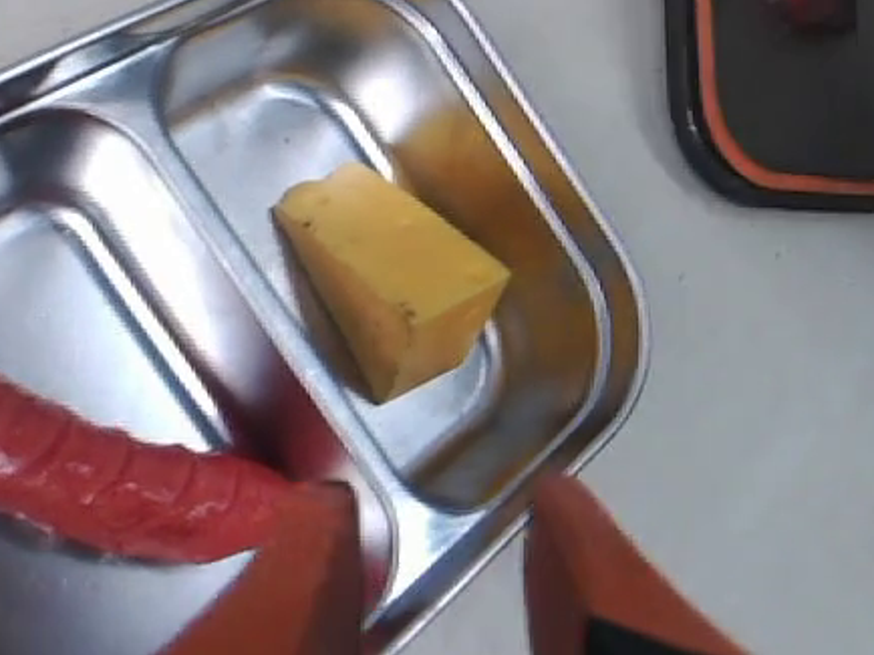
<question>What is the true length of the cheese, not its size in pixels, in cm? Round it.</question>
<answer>7 cm</answer>
